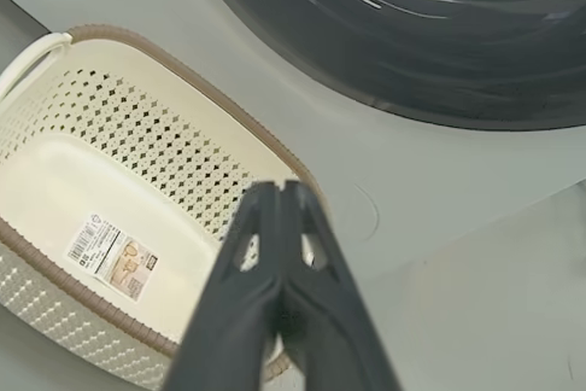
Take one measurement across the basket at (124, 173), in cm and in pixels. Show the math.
True size ≈ 24.5 cm
Endpoints: (13, 313), (201, 78)
Apparent size = √((201 - 13)² + (313 - 78)²) = 301 px
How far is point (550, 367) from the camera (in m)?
0.90
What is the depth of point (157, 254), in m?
0.57
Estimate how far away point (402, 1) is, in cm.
45.8
